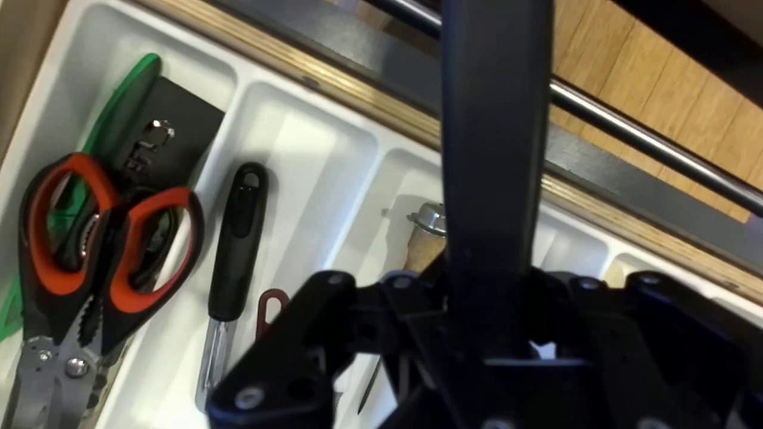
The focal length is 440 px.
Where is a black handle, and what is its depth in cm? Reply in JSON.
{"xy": [236, 245], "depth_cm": 30.6}
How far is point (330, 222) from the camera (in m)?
0.33
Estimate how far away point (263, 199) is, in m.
0.31
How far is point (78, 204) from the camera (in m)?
0.28
